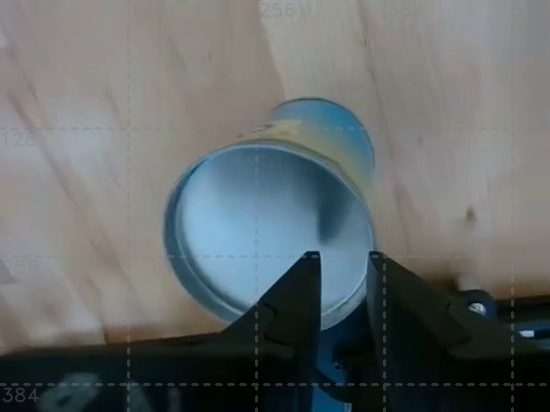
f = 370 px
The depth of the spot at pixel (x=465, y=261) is 20.0 centimetres.
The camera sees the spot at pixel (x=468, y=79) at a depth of 16.5 centimetres.
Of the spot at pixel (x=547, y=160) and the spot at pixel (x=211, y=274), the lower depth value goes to the spot at pixel (x=211, y=274).
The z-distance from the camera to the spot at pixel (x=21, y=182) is 25.5 centimetres.
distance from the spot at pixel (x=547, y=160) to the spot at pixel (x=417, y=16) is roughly 9.5 centimetres
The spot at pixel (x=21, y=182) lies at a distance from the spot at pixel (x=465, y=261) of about 28.2 centimetres.
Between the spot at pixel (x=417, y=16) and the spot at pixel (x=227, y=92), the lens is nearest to the spot at pixel (x=417, y=16).
